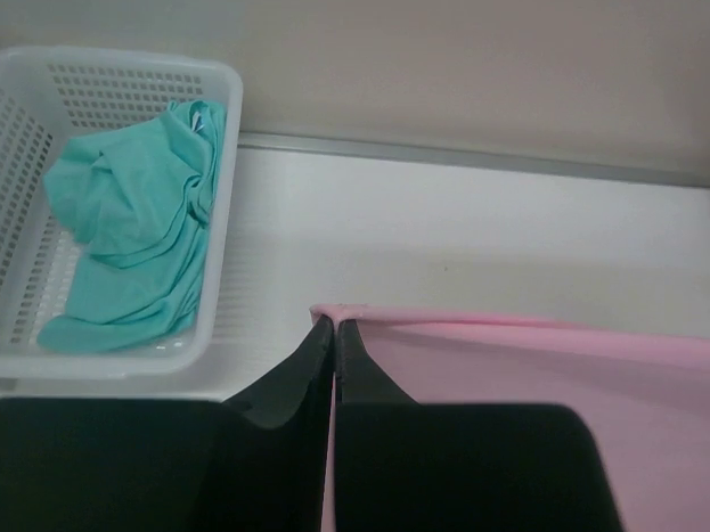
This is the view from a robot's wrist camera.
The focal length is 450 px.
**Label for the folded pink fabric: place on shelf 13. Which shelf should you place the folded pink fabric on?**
Shelf 13

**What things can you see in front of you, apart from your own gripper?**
A white basket, teal fabric, pink fabric, a white table

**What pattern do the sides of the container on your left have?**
Rows of small holes

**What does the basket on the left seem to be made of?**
Plastic

**Distance from the surface at 249,332 to the teal t-shirt seen at 127,221? (in centimetres)**
Best guess: 17.1 centimeters.

